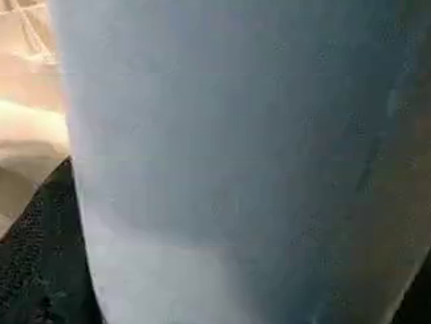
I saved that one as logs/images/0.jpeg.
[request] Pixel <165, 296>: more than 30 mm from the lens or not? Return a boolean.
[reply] True
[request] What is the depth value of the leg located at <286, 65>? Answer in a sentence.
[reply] The camera sees the leg located at <286, 65> at a depth of 45 mm.
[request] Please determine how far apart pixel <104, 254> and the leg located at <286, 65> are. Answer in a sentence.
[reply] The actual distance between pixel <104, 254> and the leg located at <286, 65> is close to 36 mm.
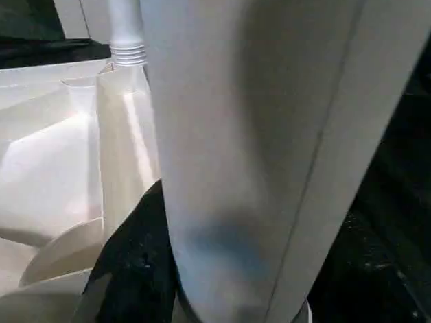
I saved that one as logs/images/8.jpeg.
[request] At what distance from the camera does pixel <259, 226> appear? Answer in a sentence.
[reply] By my estimate, pixel <259, 226> is 56 mm from the camera.
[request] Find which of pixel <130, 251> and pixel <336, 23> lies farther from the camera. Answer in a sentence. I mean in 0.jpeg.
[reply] Out of pixel <130, 251> and pixel <336, 23>, the one further from the camera is pixel <130, 251>.
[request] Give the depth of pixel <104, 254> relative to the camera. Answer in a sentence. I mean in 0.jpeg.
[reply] Pixel <104, 254> sits 67 mm from the camera.
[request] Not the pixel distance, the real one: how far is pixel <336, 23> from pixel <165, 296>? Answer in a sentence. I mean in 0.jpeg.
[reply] The 3D distance between pixel <336, 23> and pixel <165, 296> comes to 38 mm.
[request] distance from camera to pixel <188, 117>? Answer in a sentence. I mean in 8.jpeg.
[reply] Pixel <188, 117> sits 48 mm from the camera.
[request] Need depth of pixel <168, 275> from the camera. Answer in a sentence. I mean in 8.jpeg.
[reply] The depth of pixel <168, 275> is 72 mm.
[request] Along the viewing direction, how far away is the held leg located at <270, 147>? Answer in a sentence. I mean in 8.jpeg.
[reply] The image puts the held leg located at <270, 147> at a depth of 47 mm.
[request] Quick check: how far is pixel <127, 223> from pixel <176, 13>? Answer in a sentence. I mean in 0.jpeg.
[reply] Measured in 3D, the distance from pixel <127, 223> to pixel <176, 13> is 27 mm.
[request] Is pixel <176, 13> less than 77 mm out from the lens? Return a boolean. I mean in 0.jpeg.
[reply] True
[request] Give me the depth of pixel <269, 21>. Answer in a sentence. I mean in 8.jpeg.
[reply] From where the picture was taken, pixel <269, 21> is about 37 mm away.
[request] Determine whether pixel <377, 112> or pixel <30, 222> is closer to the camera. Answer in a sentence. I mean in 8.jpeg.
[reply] Between pixel <377, 112> and pixel <30, 222>, the one closer to the camera is pixel <377, 112>.
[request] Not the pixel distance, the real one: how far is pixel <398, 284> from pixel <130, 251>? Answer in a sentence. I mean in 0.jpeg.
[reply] Measured point to point, pixel <398, 284> and pixel <130, 251> are 33 mm apart.
